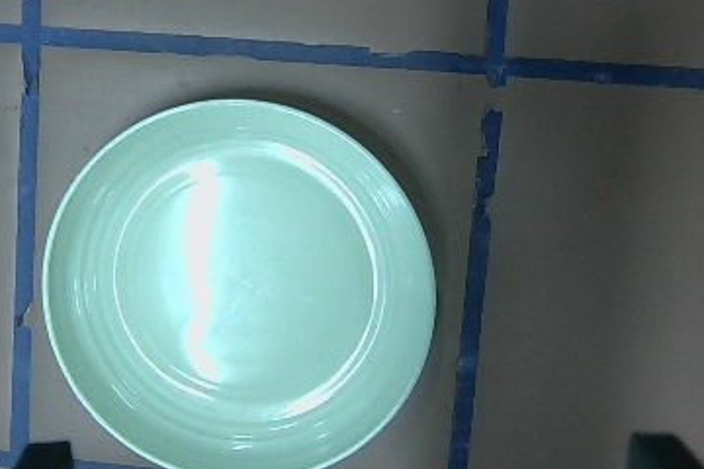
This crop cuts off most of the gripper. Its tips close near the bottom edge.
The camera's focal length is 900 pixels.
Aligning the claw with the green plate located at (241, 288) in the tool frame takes 0.030 metres to the left and 0.059 metres down.
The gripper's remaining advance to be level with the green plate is 0.317 metres.
